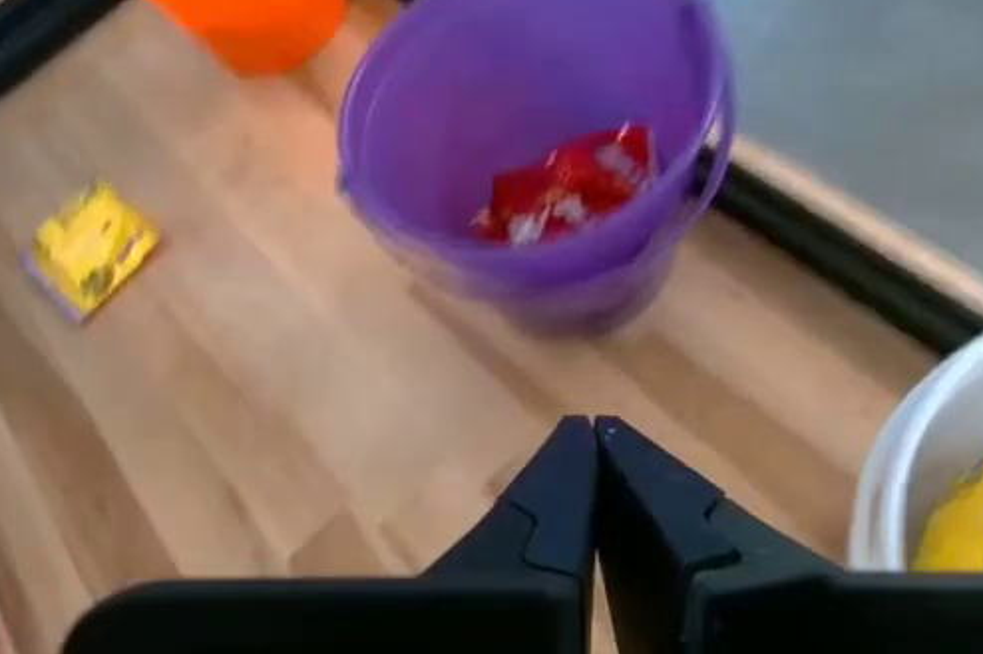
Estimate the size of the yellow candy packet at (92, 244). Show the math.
Real span ≈ 7.2 cm
Opposite edges: (48, 289), (130, 207)
Span in pixels = √((130 - 48)² + (289 - 207)²) = 116 px
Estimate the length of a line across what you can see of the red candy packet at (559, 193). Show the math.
Real span ≈ 10.2 cm
Opposite edges: (474, 233), (654, 149)
Span in pixels = √((654 - 474)² + (233 - 149)²) = 199 px
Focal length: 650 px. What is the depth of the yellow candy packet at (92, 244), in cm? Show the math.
Depth = focal length · real span / span in pixels = 650 · 7.2 / 116 = 40.3 cm
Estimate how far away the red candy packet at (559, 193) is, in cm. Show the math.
Depth = focal length · real span / span in pixels = 650 · 10.2 / 199 = 33.3 cm
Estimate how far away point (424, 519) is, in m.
0.303
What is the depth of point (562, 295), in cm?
24.7
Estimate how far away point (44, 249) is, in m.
0.412
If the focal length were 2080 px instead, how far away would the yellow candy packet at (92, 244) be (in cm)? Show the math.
Depth = focal length · real span / span in pixels = 2080 · 7.2 / 116 = 129.1 cm
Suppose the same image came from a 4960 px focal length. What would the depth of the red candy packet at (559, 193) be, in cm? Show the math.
Depth = focal length · real span / span in pixels = 4960 · 10.2 / 199 = 254.2 cm
